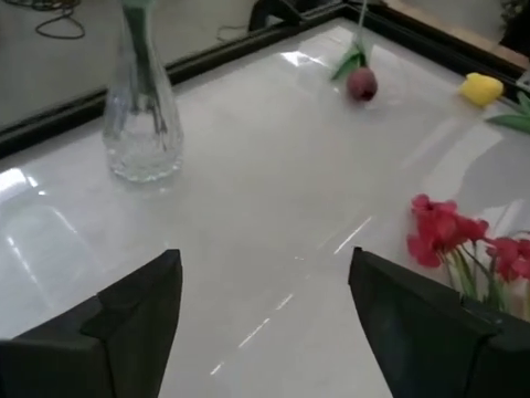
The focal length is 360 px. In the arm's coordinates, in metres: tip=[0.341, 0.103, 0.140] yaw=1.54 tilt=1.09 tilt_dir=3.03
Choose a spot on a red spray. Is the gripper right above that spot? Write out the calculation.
Red spray: at (507, 257)
Going straight down, the gripper lands at: (216, 392)
Error right in the image: about 0.218 m
Error up in the image: about 0.093 m
Image right, in the arm's axes = (cos(yaw), sin(yaw)) = (cos(1.54), sin(1.54)) = (0.031, 1.000)
Image up, in the arm's axes = (-sin(yaw), cos(yaw)) = (-1.000, 0.031)
Move = error right * image right + error up * image up = 0.218 * (0.031, 1.000) + 0.093 * (-1.000, 0.031) = (-0.086, 0.221) m
Target = tip + move = (0.341, 0.103) + (-0.086, 0.221) = (0.255, 0.324) m
Length of the move = sqrt((-0.086)^2 + 0.221^2) = 0.237 m
Lined up (within 0.02 m)? 0.237 >= 0.02, so no
